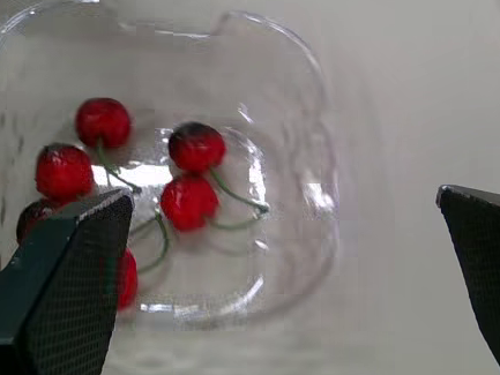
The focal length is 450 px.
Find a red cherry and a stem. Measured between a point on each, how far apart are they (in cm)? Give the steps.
Red cherry: pixel (189, 202), depth ≈ 23.7 cm
Stem: pixel (259, 205), depth ≈ 26.0 cm
Gap across the image ≈ 3.7 cm
Depth gap = 26.0 − 23.7 = 2.3 cm
Distance = √(gap across the image² + depth gap²) = √(3.7² + 2.3²) = 4.4 cm
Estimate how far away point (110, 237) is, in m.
0.085
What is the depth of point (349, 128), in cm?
28.8
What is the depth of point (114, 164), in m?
0.256
